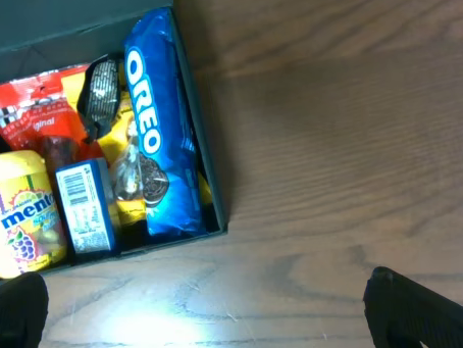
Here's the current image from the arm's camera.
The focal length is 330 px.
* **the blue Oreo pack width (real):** 3.8 cm
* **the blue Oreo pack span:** 16.6 cm
